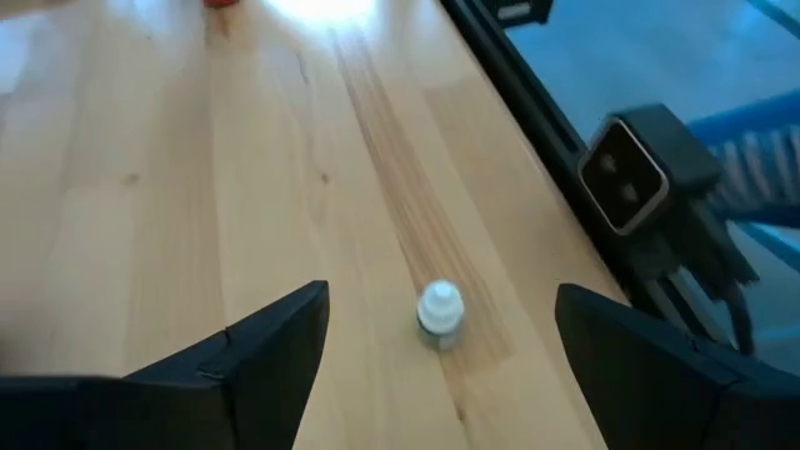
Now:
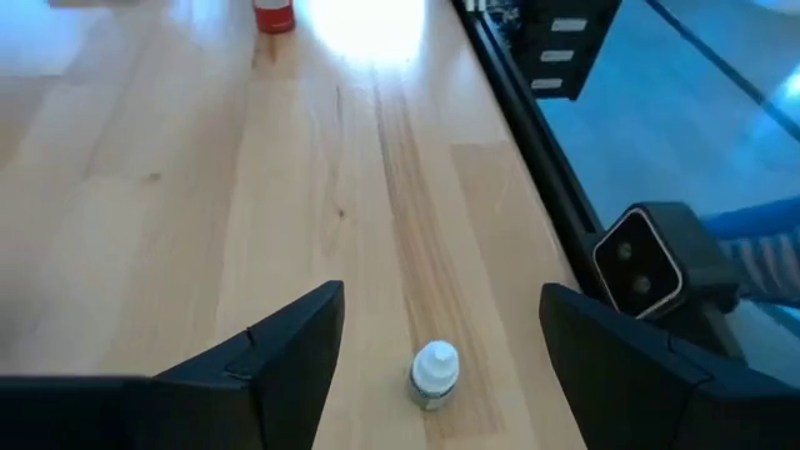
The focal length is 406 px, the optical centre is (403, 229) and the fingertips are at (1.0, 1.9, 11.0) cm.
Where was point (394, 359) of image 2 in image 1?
[402, 308]
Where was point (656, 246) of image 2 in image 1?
[639, 153]
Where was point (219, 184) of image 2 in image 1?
[198, 173]
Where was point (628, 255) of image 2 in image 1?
[611, 167]
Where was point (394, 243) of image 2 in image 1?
[381, 197]
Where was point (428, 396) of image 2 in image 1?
[437, 337]
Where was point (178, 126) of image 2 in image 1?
[144, 123]
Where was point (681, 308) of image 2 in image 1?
[671, 210]
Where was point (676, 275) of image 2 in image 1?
[660, 177]
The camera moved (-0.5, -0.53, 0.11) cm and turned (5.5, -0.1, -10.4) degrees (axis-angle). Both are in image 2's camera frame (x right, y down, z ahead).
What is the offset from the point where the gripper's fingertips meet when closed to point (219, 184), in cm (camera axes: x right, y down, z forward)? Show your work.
Match in image 1: (198, 173)
Lens distortion: small
With the camera's turn undone = (198, 173) rotated by (-5.5, 0.1, 10.4) degrees = (211, 177)
Parallax in x = 211 − 219 = -8 px, too small to triangulate
Estimated depth ≈ 25.1 cm
Right of the camera = (x − centre x) × depth ÷ focal length = (219 − 403) × 25.1 ÷ 406 = -11.4 cm
Down from the camera = (y − centre y) × depth ÷ focal length = (184 − 229) × 25.1 ÷ 406 = -2.8 cm
Offset = (right, down, depth) − fingertips = (-11.4, -2.8, 25.1) − (1.0, 1.9, 11.0) = (-12.4, -4.7, 14.1) cm
Between the fingers? no
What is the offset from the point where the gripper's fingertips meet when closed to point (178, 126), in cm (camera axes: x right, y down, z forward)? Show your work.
Match in image 1: (144, 123)
Lens distortion: small
With the camera's turn undone = (144, 123) rotated by (-5.5, 0.1, 10.4) degrees = (171, 120)
Parallax in x = 171 − 178 = -7 px, too small to triangulate
Estimated depth ≈ 28.1 cm
Right of the camera ≈ -15.8 cm
Down from the camera ≈ -7.2 cm
Offset = (right, down, depth) − fingertips = (-15.8, -7.2, 28.1) − (1.0, 1.9, 11.0) = (-16.8, -9.1, 17.1) cm
Between the fingers? no
